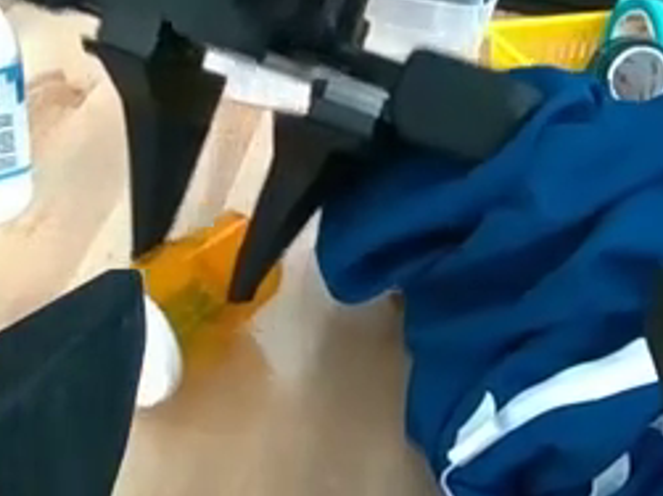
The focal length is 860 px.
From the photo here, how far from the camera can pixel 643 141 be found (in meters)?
0.213

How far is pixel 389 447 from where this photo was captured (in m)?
0.307

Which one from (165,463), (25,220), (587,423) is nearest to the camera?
(587,423)

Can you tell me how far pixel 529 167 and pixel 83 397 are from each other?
0.162m

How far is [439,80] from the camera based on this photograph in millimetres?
238

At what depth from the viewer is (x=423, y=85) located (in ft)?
0.783

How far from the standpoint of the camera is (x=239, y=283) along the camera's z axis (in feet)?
0.954

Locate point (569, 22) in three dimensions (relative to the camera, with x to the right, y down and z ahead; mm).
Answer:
(129, -123, 453)

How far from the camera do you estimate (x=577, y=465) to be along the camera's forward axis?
21.1 centimetres

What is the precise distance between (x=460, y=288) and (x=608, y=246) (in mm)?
47

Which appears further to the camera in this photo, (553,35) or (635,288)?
(553,35)

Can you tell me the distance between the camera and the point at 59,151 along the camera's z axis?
0.408 m

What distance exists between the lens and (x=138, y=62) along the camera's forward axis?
26.3cm

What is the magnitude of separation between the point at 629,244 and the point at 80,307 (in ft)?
0.500

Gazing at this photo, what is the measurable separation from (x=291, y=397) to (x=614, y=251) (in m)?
0.147

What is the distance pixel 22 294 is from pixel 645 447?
0.236 meters

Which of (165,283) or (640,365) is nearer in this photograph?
(640,365)

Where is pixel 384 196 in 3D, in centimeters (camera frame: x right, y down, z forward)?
(1.6, -1.6, 25.8)

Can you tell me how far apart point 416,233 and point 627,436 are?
0.256 feet

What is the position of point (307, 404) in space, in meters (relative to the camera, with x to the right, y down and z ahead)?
(-0.008, 0.056, 0.317)

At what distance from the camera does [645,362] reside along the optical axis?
0.211 meters

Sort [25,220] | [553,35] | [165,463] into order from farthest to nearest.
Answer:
[553,35]
[25,220]
[165,463]

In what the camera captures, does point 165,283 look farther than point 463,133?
Yes
